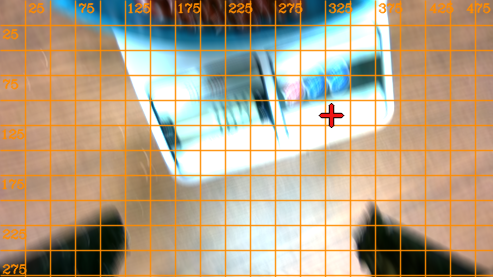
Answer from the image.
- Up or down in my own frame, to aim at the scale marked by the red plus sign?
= up
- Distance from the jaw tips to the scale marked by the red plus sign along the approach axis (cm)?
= 8.1
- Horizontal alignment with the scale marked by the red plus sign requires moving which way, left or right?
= right
